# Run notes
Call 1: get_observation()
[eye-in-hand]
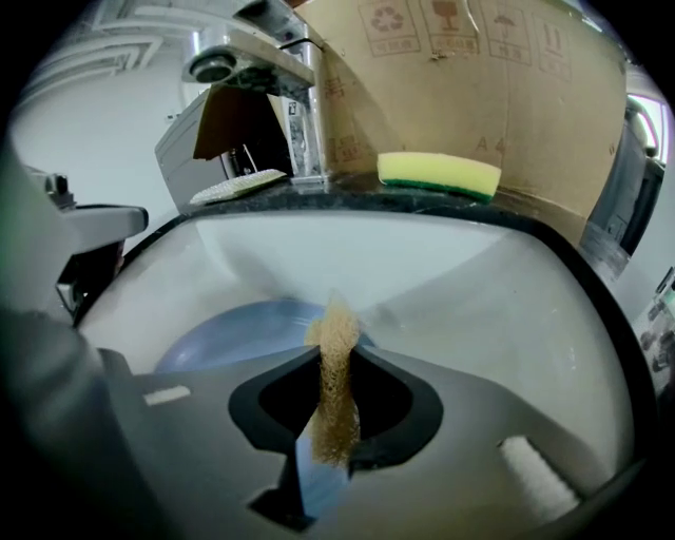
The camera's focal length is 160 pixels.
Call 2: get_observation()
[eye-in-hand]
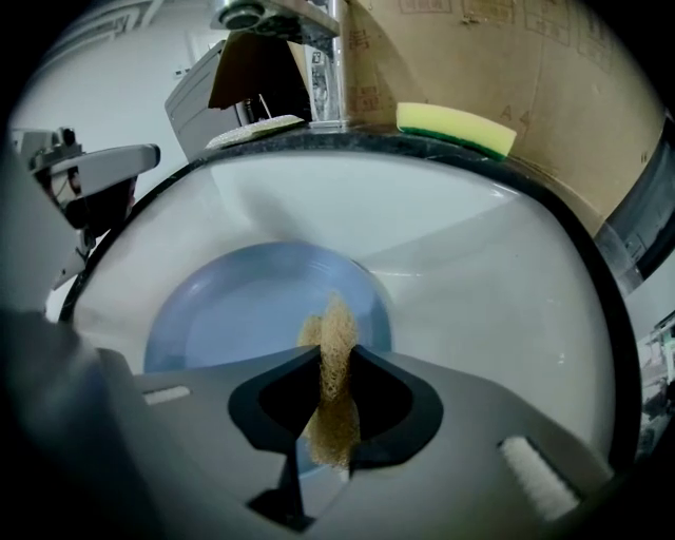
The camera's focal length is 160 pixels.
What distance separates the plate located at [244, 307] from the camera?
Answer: 18.6cm
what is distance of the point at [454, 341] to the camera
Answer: 12.1cm
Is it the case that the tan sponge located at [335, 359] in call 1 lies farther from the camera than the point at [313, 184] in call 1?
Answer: no
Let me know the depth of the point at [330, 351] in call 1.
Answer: 9.4cm
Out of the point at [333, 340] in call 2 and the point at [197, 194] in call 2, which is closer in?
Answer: the point at [333, 340] in call 2
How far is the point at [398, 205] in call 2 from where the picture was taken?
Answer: 13.6cm
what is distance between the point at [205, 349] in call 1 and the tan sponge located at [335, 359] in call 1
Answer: 19.1cm
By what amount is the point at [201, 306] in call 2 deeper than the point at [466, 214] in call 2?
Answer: 6.7cm
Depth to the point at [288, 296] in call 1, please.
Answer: 21.7cm
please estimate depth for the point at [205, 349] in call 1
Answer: 15.7cm
